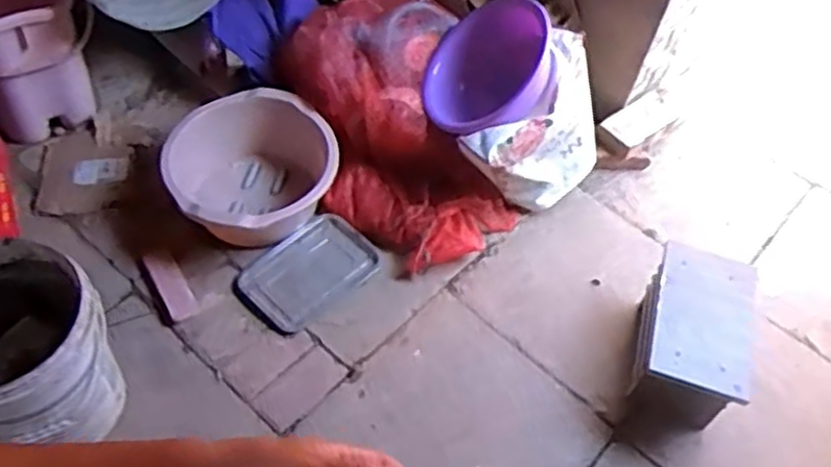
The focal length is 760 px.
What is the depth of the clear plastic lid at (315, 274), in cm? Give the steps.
Opposite edges: (253, 313), (360, 233)
Physical size ~ 31.7 cm
Apparent size = sqrt((360 - 253)**2 + (313 - 233)**2) = 134 px
Depth = focal length * physical size / apparent size = 760 * 31.7 / 134 = 179.8 cm
